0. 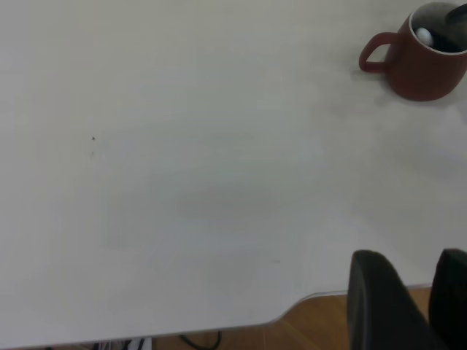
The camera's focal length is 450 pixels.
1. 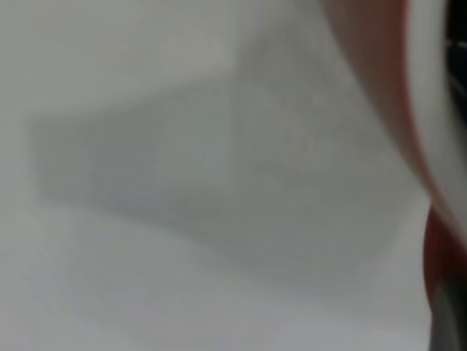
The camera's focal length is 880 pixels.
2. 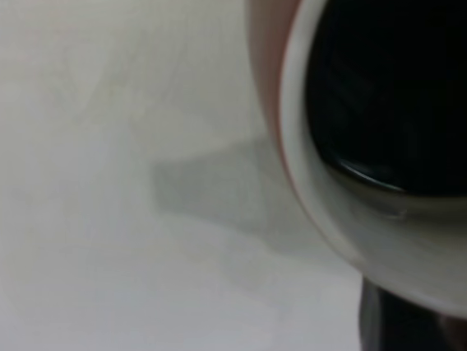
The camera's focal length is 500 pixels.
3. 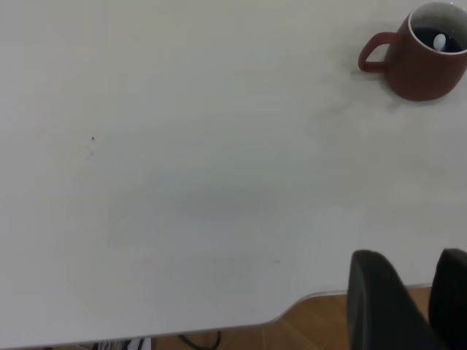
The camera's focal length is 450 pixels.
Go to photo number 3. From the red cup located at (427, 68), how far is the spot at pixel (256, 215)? 25.0 cm.
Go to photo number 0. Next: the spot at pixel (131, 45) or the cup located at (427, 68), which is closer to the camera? The cup located at (427, 68).
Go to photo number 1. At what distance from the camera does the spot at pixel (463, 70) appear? 17.3 cm.
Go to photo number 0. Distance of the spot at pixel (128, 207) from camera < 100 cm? Yes.
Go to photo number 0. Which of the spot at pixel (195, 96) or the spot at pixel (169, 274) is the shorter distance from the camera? The spot at pixel (169, 274).
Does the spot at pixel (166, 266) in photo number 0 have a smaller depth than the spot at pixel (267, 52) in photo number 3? Yes.
